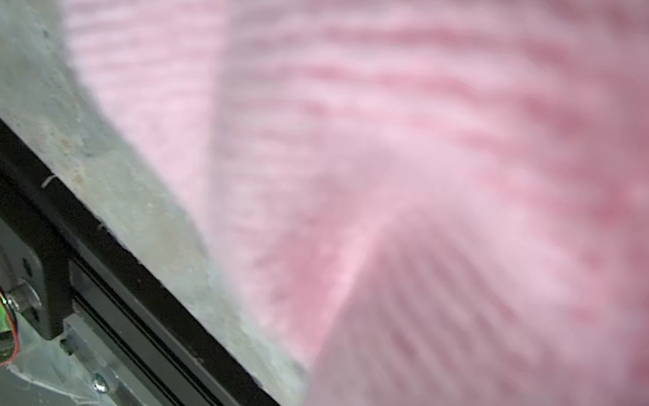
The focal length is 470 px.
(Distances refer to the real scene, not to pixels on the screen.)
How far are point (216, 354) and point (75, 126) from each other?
8.6cm

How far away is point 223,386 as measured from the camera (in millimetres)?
201

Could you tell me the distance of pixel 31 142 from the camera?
0.699ft

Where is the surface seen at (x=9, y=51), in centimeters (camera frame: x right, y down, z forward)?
(-9.8, -4.8, 18.4)

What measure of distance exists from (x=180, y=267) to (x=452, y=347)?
139 mm

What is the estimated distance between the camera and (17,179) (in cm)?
23.1

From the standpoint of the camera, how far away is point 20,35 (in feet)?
0.566

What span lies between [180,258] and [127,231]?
0.027 metres

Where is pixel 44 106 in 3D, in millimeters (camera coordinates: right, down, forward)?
(-89, -33, 188)

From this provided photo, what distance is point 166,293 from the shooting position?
202mm

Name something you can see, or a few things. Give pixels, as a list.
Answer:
- pink cloth (512, 135)

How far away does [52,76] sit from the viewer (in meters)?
0.174

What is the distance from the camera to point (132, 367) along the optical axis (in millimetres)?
247

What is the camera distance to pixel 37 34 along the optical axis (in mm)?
165

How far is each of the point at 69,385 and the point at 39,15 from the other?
0.705ft
